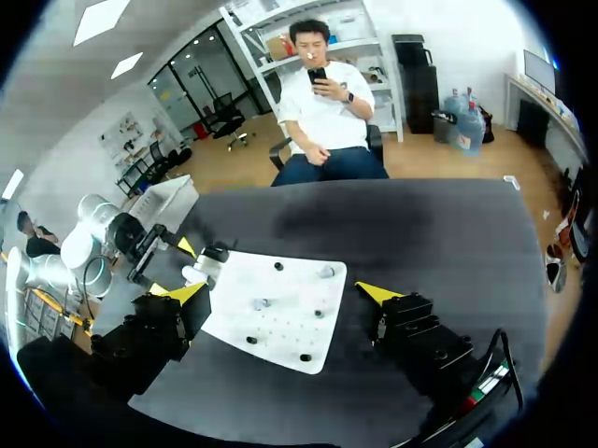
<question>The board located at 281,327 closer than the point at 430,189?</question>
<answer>yes</answer>
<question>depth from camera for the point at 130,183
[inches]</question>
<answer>124.6</answer>
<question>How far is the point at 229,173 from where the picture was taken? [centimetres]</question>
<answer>239.6</answer>
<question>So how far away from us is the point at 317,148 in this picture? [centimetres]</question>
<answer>84.4</answer>
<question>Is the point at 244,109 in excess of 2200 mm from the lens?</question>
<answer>yes</answer>
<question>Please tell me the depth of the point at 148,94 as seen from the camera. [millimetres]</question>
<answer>3299</answer>
